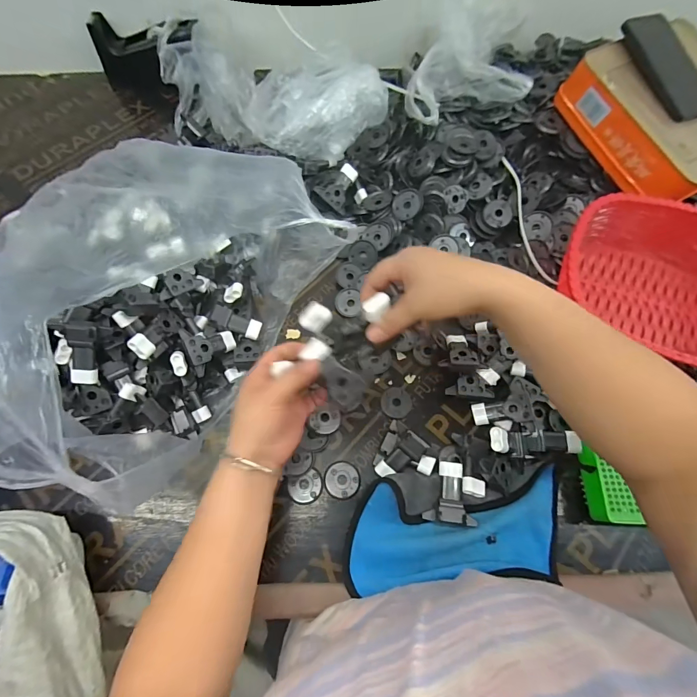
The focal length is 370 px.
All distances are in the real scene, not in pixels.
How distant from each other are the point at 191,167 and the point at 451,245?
15.54 inches

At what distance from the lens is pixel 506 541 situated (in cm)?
39.7

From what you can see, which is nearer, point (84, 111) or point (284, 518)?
point (284, 518)

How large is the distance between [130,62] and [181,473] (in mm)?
757

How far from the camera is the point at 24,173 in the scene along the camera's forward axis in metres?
0.613

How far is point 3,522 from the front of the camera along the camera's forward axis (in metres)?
0.330

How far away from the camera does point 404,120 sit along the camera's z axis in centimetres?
59.6

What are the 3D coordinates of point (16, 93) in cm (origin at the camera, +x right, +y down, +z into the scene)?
(-65.1, -49.8, 70.0)

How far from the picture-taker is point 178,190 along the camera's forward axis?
52.3 cm

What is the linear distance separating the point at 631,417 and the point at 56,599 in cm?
49.9

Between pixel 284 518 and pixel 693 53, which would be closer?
pixel 284 518

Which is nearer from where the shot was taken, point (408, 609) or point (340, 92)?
point (408, 609)

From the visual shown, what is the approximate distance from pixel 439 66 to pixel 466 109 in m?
0.071

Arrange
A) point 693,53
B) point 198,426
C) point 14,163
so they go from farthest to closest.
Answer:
point 14,163
point 693,53
point 198,426

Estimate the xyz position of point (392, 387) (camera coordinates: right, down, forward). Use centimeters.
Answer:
(5.5, 5.0, 46.5)

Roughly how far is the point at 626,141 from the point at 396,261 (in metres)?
0.428

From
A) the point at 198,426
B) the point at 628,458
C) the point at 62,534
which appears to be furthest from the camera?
the point at 198,426

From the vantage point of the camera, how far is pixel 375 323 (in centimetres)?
33.3

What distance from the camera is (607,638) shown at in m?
0.204

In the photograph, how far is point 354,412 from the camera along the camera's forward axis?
0.457 m

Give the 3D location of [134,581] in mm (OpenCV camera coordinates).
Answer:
(-224, 244, 375)

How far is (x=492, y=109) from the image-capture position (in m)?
0.554

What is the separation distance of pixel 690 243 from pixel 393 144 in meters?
0.435
